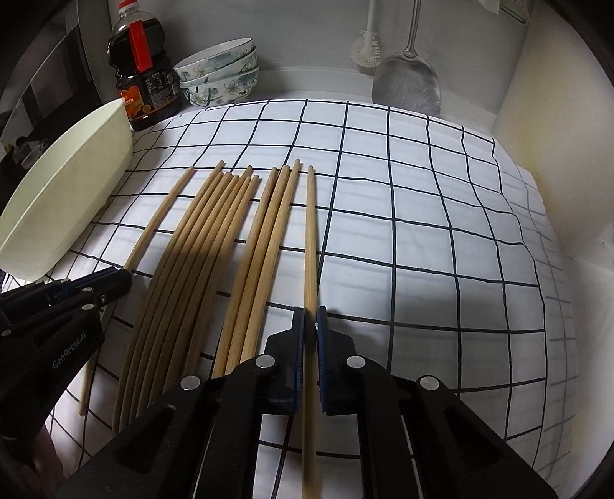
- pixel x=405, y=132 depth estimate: 8.5 inches
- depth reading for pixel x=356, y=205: 6.9 inches
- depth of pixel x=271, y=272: 5.7 inches
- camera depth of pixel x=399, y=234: 6.3 inches
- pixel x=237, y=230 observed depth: 6.3 inches
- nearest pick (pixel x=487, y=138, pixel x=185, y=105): pixel x=487, y=138
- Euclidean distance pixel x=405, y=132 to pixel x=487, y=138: 4.7 inches
